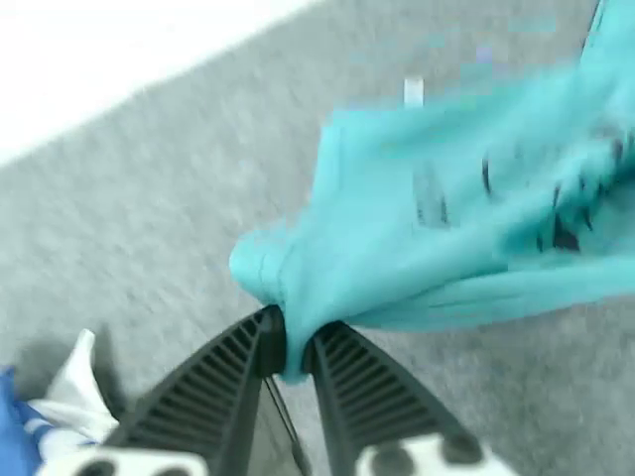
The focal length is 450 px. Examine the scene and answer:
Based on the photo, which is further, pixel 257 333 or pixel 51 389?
pixel 51 389

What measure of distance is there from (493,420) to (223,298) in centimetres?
18.8

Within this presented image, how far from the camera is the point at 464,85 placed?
1.044ft

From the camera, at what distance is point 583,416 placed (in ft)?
0.899

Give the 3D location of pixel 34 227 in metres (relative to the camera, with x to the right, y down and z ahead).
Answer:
(-0.204, -0.004, 0.338)

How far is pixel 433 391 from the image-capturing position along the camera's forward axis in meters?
0.284

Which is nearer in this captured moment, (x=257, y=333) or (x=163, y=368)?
(x=257, y=333)

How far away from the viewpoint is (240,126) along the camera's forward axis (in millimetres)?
341

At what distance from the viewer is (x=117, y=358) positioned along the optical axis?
0.313 metres

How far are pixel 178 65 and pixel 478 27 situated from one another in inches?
8.88

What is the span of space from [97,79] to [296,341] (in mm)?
330

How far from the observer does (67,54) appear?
36.1 cm

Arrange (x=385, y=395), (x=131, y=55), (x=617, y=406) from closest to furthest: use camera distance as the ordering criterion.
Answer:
(x=385, y=395), (x=617, y=406), (x=131, y=55)

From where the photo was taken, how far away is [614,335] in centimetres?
27.5

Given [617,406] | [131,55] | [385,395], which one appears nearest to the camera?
[385,395]

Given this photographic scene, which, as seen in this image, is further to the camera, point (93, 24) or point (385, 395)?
point (93, 24)

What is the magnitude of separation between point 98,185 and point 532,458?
1.131ft

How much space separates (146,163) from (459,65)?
0.237 meters

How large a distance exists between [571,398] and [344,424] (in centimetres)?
25.0

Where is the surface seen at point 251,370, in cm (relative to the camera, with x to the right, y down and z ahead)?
(-1.3, 3.2, 10.5)

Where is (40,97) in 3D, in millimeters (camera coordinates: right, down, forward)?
(-215, -109, 363)

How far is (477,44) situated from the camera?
31.7cm

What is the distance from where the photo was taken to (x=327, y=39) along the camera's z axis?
33.9cm
